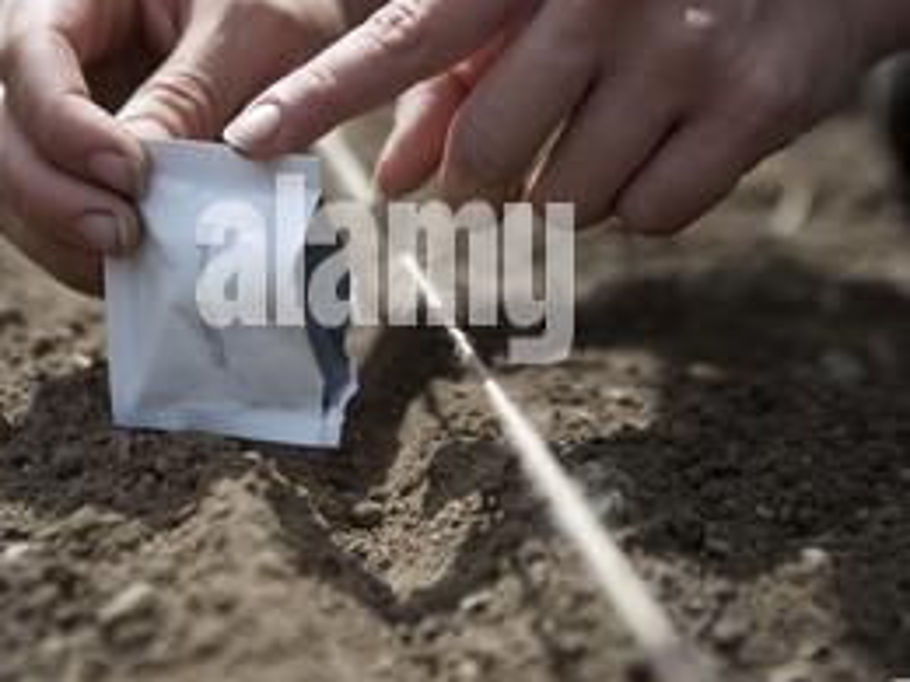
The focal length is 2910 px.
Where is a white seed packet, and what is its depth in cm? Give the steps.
Location: (201, 302)
Opposite edges: (201, 141), (243, 435)
Size in pixels = √((243 − 201)² + (435 − 141)²) = 297 px
Actual size ≈ 6.8 cm
Distance = focal length × actual size ÷ size in pixels = 2910 × 6.8 ÷ 297 = 66.6 cm
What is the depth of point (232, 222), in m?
0.66
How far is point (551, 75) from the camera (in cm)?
68.8
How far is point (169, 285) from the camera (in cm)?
66.6
